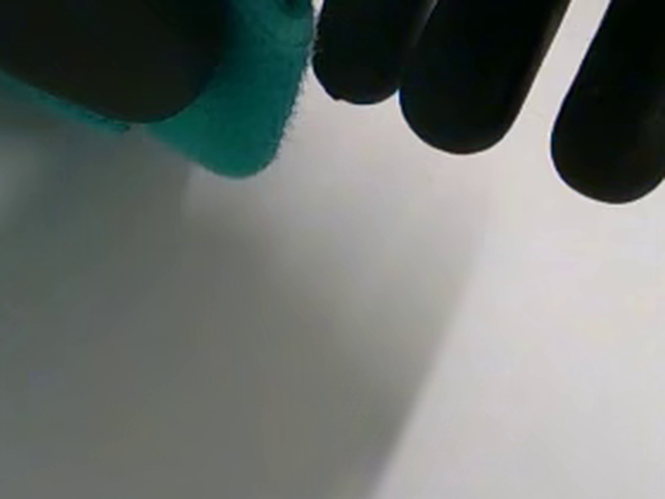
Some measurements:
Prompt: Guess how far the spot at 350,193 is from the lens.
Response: Approx. 10.0 inches.

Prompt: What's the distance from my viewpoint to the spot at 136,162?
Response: Approx. 8.5 inches.

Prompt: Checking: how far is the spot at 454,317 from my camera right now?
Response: Approx. 9.7 inches.

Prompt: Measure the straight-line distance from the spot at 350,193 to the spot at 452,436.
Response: Approx. 2.8 inches.

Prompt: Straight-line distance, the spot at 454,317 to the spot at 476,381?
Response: Approx. 0.7 inches.

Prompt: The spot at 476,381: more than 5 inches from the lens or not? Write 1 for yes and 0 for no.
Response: 1

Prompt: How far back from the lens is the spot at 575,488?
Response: Approx. 9.2 inches.

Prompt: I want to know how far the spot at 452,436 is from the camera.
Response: Approx. 8.7 inches.

